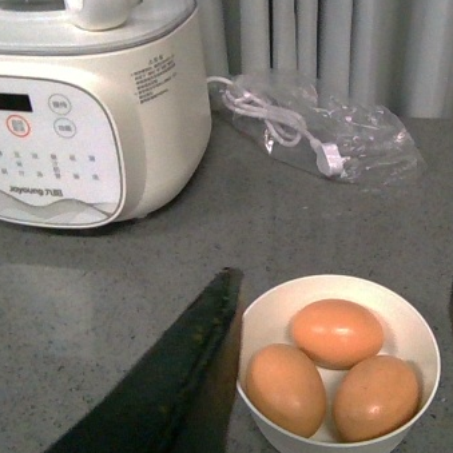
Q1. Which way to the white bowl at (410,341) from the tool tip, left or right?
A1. right

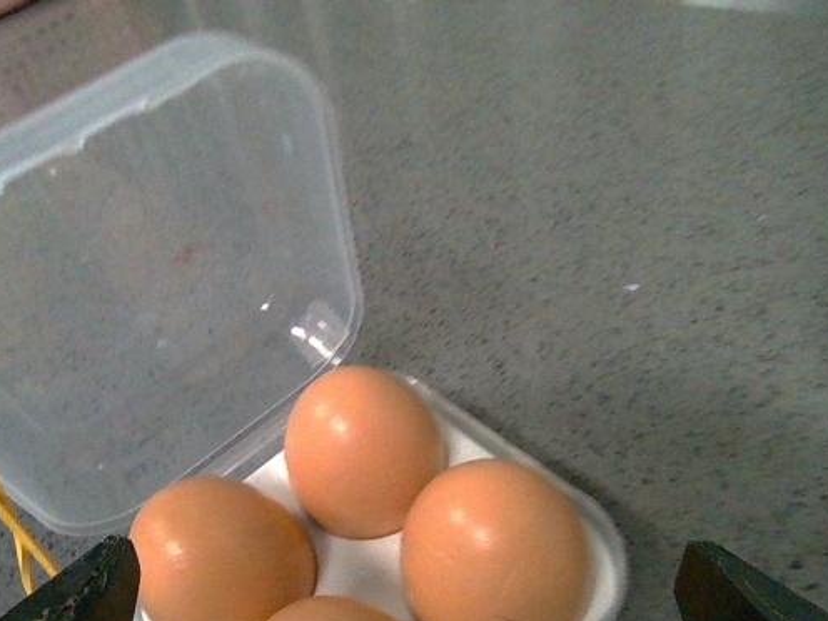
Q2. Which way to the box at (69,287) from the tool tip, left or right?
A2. left

